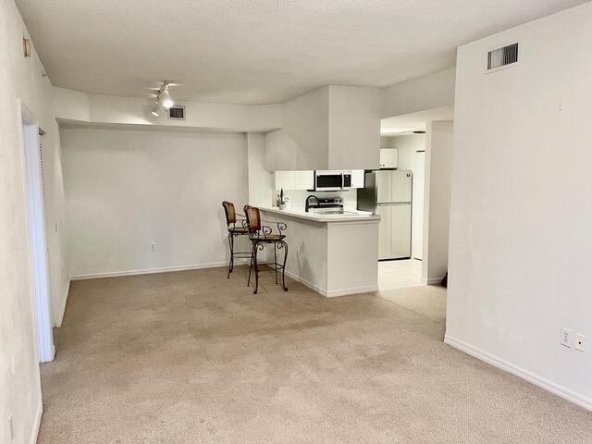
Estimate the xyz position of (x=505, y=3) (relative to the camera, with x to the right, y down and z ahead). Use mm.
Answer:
(1296, -1353, 2693)

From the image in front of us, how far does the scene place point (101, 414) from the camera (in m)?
2.77

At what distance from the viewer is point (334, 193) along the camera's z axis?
7586 mm

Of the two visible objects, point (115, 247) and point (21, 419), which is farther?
point (115, 247)

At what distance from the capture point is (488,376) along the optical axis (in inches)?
128

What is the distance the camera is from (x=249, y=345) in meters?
3.88

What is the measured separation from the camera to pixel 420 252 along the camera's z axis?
7.77 m

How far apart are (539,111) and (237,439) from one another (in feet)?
9.52

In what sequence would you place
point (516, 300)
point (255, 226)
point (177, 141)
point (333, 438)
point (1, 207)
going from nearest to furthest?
point (1, 207)
point (333, 438)
point (516, 300)
point (255, 226)
point (177, 141)

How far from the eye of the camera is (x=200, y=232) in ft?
23.4

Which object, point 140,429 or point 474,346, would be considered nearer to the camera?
point 140,429

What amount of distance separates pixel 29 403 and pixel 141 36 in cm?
256

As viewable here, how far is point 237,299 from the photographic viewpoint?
5340 millimetres

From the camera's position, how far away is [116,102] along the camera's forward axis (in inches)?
228

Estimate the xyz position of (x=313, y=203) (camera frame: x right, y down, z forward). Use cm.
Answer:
(29, -30, 729)

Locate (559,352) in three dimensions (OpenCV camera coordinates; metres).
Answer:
(1.79, 0.89, 2.96)

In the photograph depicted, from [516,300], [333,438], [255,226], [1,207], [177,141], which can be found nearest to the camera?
[1,207]

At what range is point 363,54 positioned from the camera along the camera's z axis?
12.6 feet

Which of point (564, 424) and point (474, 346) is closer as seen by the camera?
point (564, 424)

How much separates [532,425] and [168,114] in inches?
215

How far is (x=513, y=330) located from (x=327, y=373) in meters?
1.43

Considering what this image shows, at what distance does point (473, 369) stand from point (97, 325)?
3574 mm

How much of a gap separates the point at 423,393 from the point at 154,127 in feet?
16.5
